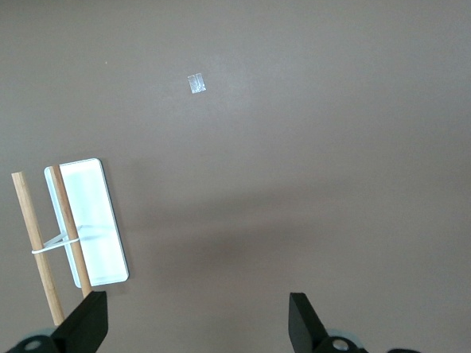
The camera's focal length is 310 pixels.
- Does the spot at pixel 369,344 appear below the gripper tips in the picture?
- yes
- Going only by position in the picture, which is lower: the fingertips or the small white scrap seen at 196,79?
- the fingertips
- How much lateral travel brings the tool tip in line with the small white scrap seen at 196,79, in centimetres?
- left 3.0 cm
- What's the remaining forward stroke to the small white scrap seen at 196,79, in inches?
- about 15.2 in
